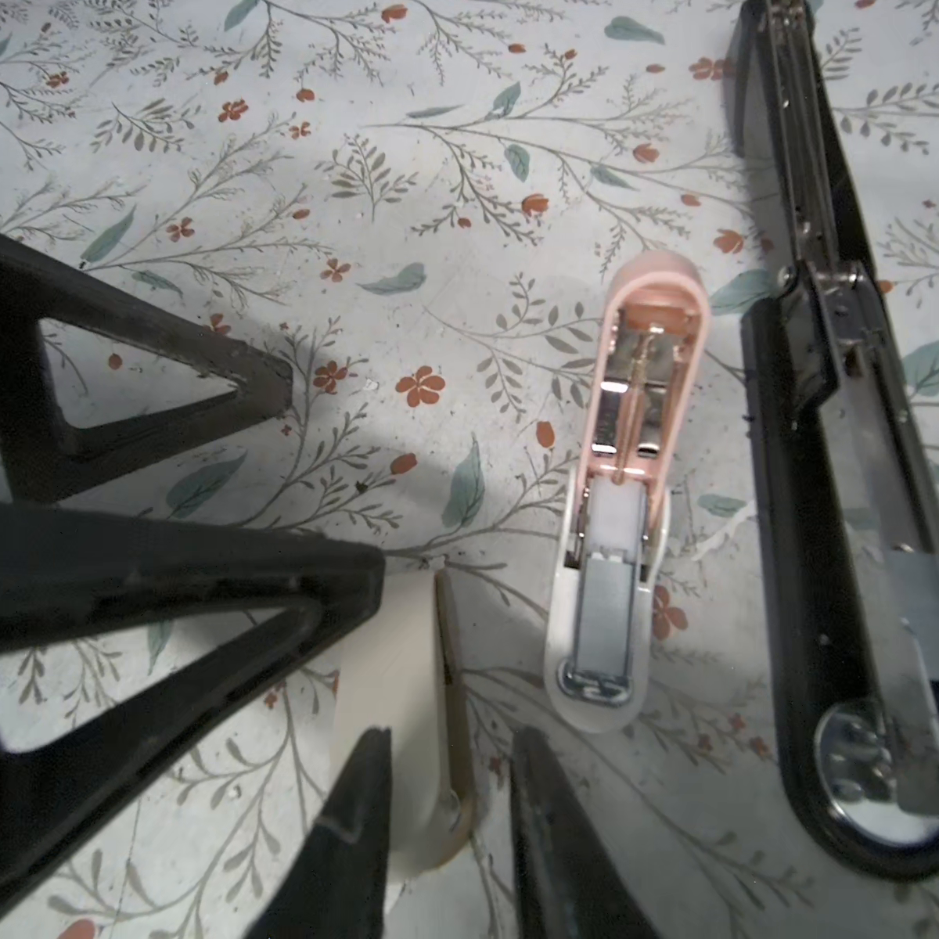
To make the long black stapler near 809,455's bounding box enclose the small cream stapler near 406,690 as well, do you extend it on the left or right side?
Answer:
Left.
Which way, leftward or rightward in the camera's view, must the long black stapler near 809,455 be slid to knock into the small cream stapler near 406,690?
Answer:
Leftward.
